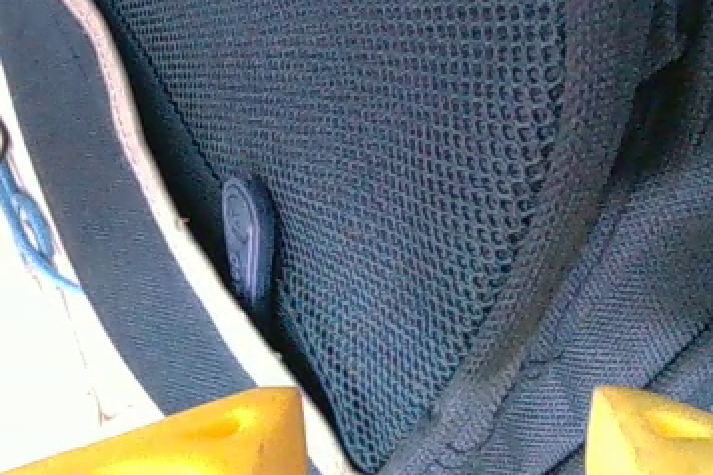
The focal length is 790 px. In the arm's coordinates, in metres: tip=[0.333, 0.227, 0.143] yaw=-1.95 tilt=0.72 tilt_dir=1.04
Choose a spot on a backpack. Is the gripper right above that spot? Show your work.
Backpack: pixel (487, 51)
Going straight down, the gripper lands at: (640, 277)
Error right in the picture ≈ -0.016 m
Error up in the picture ≈ 0.038 m
Picture right, in the arm's axes = (cos(yaw), sin(yaw)) = (cos(-1.95), sin(-1.95)) = (-0.370, -0.929)
Picture up, in the arm's axes = (-sin(yaw), cos(yaw)) = (0.929, -0.370)
Move = error right × picture right + error up × picture up = -0.016 × (-0.370, -0.929) + 0.038 × (0.929, -0.370) = (0.041, 0.001) m
Target = tip + move = (0.333, 0.227) + (0.041, 0.001) = (0.374, 0.228) m
Length of the move = √(0.041² + 0.001²) = 0.041 m
Lined up (within 0.02 m)? 0.041 ≥ 0.02, so no
